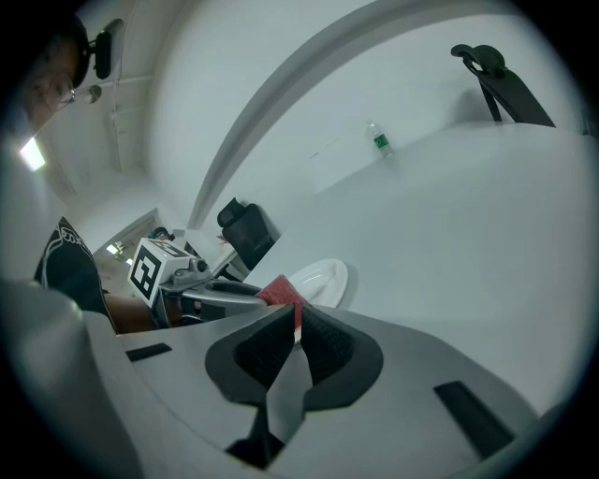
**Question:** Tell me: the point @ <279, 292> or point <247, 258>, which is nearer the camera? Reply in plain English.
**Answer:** The point @ <279, 292> sits closer.

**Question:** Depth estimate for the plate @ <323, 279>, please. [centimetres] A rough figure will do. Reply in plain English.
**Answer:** Roughly 21 centimeters from the viewpoint.

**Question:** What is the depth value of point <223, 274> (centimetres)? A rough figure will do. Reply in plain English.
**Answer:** Its depth is about 118 centimeters.

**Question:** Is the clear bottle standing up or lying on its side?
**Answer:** It is standing upright.

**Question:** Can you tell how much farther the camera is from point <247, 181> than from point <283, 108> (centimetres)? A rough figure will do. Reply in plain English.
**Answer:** Close to 45 centimeters.

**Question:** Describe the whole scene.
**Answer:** The scene is a bright indoor room with white walls, seen through a round fisheye lens at a tilted angle. A gripper with dark pads fills the bottom, and beyond it is a white surface with a few items on it. Black chairs stand around it, and a person wearing glasses and a dark cap is at the upper left, near a white cube with black square markers.

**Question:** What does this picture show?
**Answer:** A fisheye view over a gripper's jaws shows a white tabletop with a plate, a red item and a clear bottle, with a person at the left edge.

